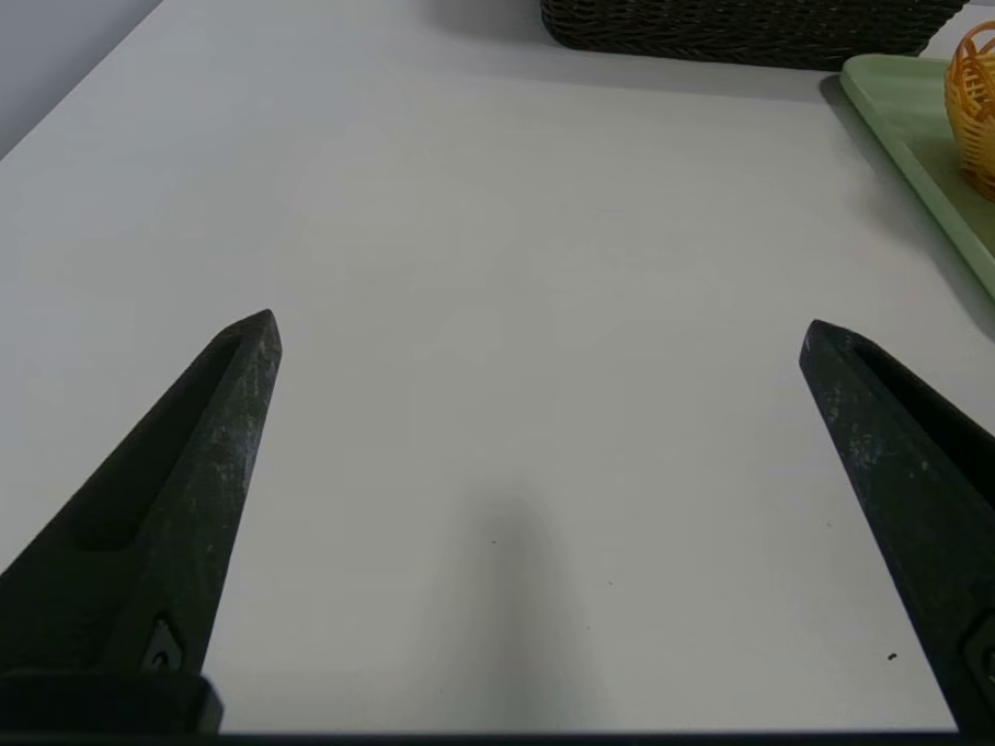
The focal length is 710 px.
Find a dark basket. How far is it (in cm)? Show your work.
Pixel: (755, 10)
Opposite edges: (542, 13), (953, 13)
Size in pixels = 953 - 542 = 411 px
Actual size ~ 23.6 cm
Depth = focal length * actual size / size in pixels = 710 * 23.6 / 411 = 40.8 cm
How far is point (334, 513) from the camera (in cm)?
19.7
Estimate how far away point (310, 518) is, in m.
0.20
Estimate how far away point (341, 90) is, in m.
0.38
